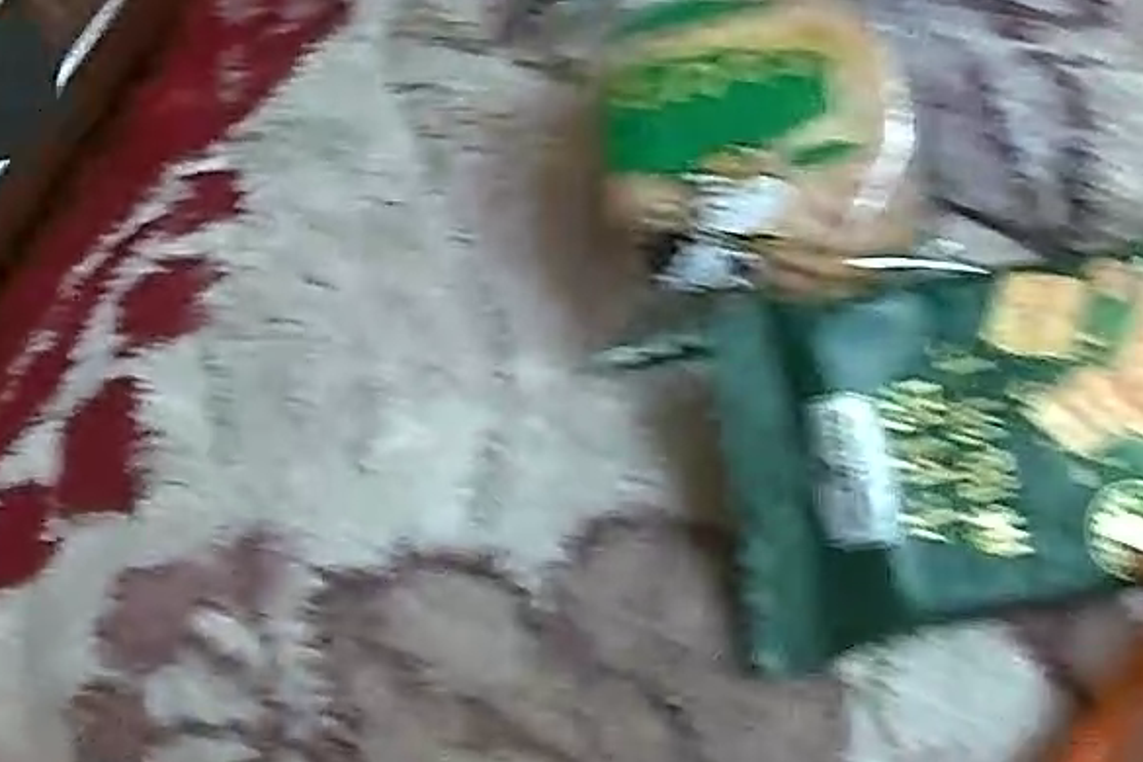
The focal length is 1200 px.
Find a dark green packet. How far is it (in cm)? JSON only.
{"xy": [942, 448], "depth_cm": 16.6}
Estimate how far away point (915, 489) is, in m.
0.166
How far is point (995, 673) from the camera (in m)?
0.167
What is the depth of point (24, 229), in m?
0.280
